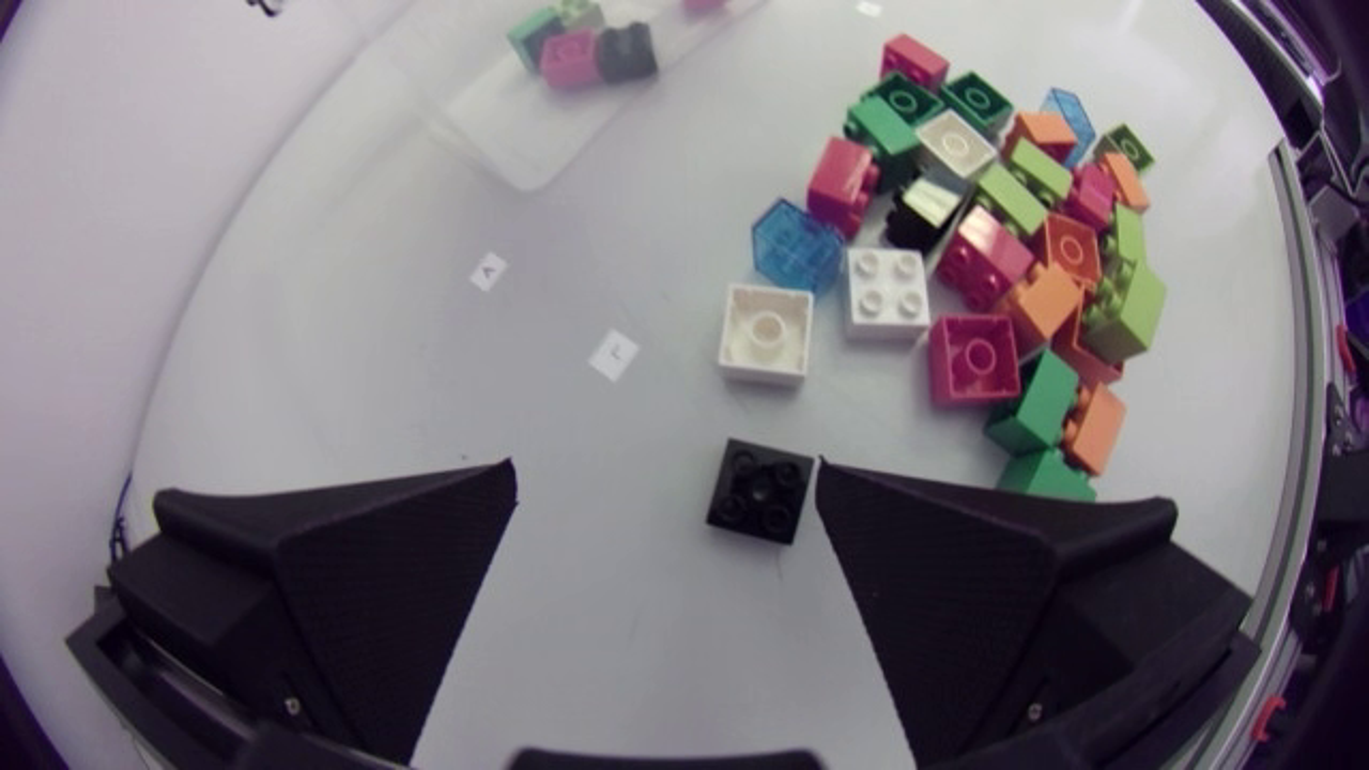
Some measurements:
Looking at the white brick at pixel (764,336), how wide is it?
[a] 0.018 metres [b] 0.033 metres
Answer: b
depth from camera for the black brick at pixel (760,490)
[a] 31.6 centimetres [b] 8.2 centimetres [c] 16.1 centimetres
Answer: c
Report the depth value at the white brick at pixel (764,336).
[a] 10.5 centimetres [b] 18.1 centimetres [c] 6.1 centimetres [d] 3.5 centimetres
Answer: b
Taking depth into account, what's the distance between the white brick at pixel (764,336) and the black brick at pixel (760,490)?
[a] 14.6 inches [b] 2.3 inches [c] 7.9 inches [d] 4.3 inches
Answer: b
